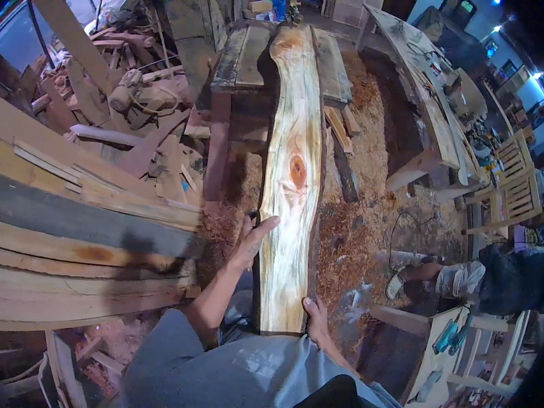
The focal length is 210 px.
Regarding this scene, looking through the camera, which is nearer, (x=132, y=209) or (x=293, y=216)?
(x=293, y=216)

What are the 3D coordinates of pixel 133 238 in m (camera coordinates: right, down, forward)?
(-0.660, 0.167, 0.833)

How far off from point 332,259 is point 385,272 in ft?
1.695

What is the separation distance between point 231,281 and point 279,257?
0.393 feet

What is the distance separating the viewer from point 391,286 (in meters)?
1.417

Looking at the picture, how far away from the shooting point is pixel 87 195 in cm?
64.3

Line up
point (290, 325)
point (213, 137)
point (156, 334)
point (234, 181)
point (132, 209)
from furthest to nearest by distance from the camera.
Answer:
point (234, 181) → point (213, 137) → point (132, 209) → point (290, 325) → point (156, 334)

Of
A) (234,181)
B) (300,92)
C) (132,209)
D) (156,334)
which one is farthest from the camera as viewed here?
(234,181)

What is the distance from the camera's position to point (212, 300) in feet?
1.273

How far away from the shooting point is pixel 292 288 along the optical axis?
450mm

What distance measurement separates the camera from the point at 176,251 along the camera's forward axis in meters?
1.064

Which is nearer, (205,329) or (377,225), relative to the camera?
(205,329)

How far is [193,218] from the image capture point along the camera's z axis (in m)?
1.361

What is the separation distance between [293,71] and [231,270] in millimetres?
630

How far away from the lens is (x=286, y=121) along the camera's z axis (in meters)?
0.544

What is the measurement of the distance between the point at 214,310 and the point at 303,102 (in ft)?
1.951

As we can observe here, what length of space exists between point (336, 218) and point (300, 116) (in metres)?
1.116

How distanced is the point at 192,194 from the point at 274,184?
1.092 m

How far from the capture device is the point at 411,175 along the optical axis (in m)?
1.690

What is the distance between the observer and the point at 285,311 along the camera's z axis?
1.435 ft

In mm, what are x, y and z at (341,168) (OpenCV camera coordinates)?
(554, -279, 1576)

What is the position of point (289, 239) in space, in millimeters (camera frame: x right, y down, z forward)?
(40, 81, 474)

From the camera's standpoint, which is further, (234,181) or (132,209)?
(234,181)
